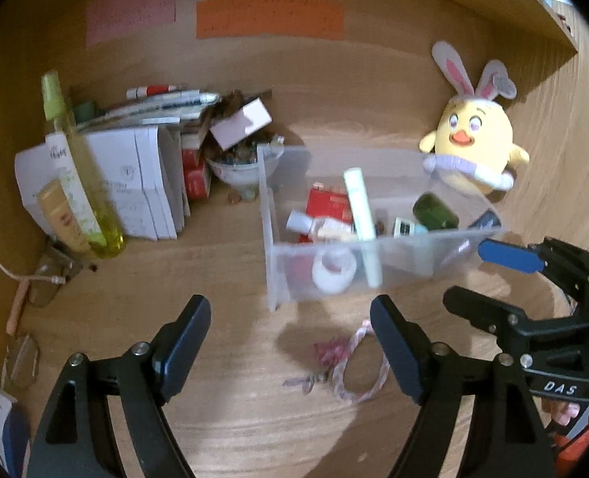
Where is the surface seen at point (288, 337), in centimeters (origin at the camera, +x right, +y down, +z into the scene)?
(-0.5, 8.1, 19.3)

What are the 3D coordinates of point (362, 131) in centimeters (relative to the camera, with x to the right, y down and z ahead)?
(11.8, -18.6, 39.1)

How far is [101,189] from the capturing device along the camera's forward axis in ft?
0.676

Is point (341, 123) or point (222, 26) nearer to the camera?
point (222, 26)

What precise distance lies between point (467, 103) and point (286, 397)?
1.515ft

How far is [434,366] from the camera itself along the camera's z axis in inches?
2.57

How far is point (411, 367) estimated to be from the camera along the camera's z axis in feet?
0.225

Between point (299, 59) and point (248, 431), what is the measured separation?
0.428 metres

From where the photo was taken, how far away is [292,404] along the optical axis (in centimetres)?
15.2

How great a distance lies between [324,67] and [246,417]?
0.424 meters

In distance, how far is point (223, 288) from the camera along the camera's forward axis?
0.223m

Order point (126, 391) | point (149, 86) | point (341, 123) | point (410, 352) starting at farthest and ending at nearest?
1. point (341, 123)
2. point (149, 86)
3. point (410, 352)
4. point (126, 391)

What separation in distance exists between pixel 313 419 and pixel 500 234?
0.814 ft

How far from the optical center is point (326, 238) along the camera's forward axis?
23.7 centimetres

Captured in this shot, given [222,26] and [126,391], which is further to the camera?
[222,26]

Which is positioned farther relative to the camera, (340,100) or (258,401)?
(340,100)

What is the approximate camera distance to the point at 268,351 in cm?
18.2

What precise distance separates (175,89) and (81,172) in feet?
0.580

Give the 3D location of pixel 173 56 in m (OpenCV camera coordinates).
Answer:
(-0.168, -0.255, 0.246)

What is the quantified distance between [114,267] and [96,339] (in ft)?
0.300

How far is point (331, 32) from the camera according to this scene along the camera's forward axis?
265 millimetres

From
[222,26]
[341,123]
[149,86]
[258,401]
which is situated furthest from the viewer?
[341,123]

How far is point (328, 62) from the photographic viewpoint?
30.1 centimetres
